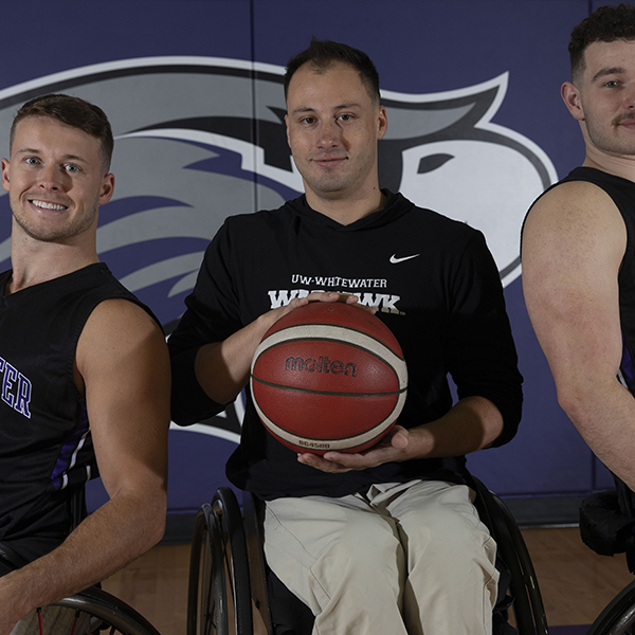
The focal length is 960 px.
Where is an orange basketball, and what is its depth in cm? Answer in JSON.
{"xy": [328, 378], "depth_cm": 150.7}
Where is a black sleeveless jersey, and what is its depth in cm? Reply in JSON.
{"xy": [7, 412], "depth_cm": 160.3}
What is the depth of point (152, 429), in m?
1.600
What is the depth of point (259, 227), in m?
1.873
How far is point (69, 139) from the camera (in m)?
1.743
